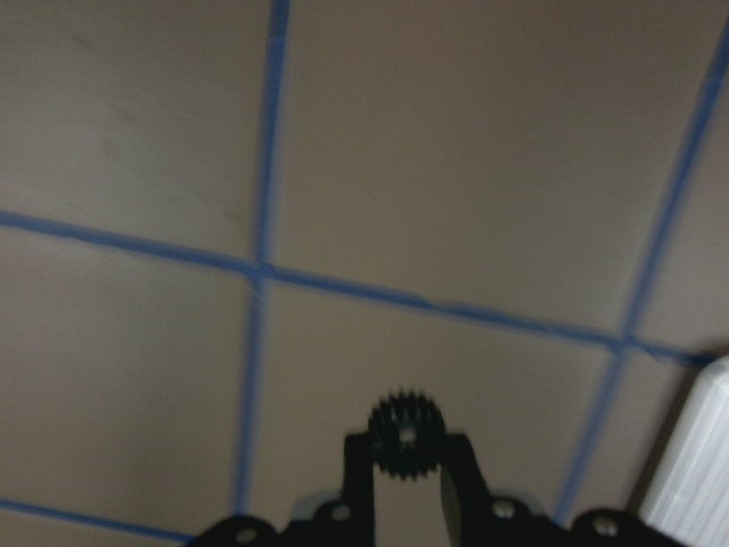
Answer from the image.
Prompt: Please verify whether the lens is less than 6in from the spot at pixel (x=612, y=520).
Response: yes

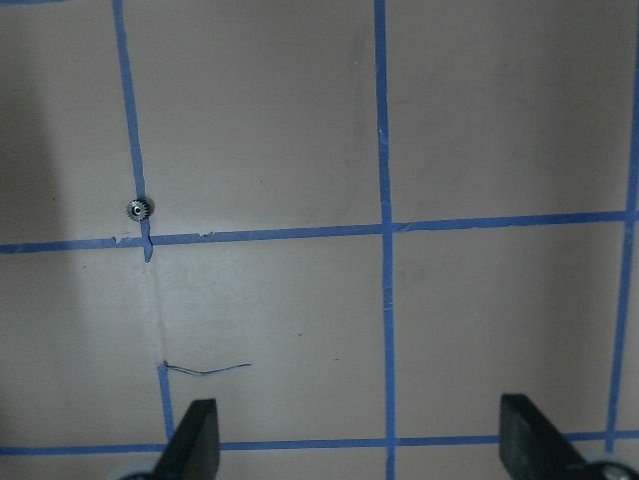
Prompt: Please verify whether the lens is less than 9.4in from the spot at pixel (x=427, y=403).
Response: no

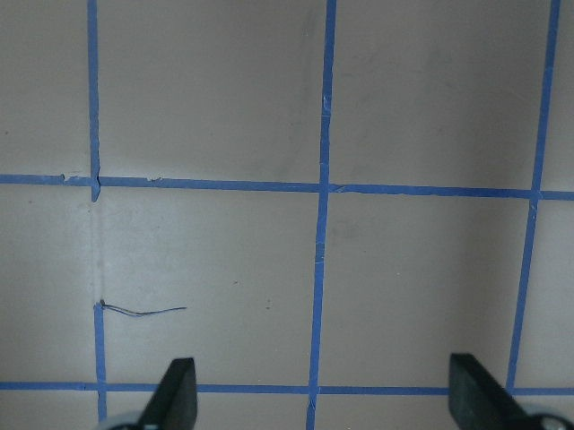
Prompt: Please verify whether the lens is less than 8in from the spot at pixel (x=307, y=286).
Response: no

